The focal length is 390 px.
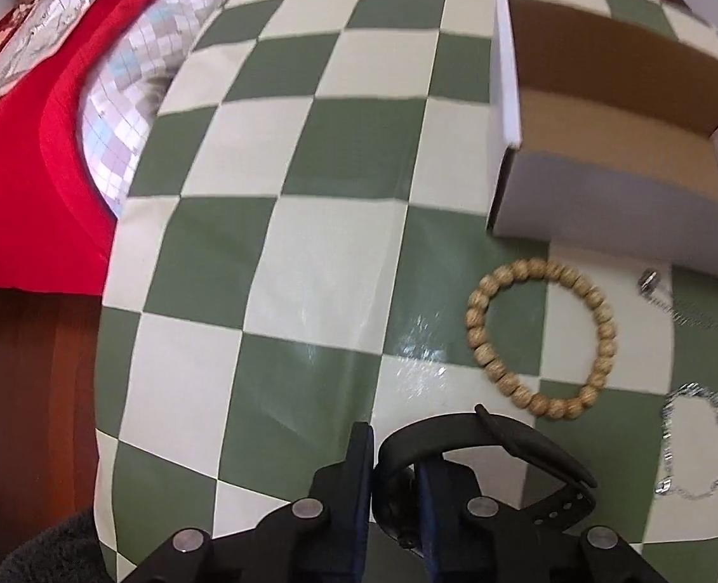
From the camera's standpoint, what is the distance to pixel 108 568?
0.167 meters

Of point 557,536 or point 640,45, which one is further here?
point 640,45

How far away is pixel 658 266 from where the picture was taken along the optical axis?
163 millimetres

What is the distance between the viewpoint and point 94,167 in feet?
0.926

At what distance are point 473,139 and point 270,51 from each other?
18.1 centimetres

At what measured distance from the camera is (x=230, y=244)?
8.32 inches

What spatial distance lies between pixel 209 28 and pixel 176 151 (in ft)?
0.546

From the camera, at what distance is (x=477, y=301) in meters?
0.171

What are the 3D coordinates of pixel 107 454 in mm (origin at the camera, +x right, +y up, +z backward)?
(-159, -95, -190)

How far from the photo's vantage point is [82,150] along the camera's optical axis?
27.0 centimetres

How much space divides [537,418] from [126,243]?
0.267 meters

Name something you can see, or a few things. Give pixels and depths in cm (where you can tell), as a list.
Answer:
- thin necklace (649,282)
- wooden bead bracelet (544,339)
- black watch (490,459): 15.5 cm
- red blanket (7,155)
- open white box (630,155): 18.3 cm
- thin silver bracelet (699,446)

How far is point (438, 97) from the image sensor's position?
0.217 m

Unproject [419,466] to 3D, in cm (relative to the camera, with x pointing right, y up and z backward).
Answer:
(1.5, -4.5, -9.3)

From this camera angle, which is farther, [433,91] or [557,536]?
[433,91]

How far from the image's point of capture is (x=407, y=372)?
0.173 metres

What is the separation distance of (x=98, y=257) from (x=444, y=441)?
1.437ft

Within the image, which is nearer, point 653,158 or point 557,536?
point 557,536
